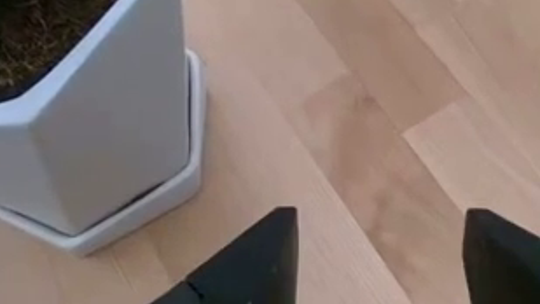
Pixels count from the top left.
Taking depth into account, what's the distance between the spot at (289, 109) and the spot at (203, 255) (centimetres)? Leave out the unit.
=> 9.2
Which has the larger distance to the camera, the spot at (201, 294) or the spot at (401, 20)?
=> spot at (401, 20)
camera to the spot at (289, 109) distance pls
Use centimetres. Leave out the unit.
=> 31.9
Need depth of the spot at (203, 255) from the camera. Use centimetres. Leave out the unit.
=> 29.0
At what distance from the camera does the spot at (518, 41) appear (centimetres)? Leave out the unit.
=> 31.9
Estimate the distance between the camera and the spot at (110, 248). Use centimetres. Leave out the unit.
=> 29.7
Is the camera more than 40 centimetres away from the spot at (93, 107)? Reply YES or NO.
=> NO
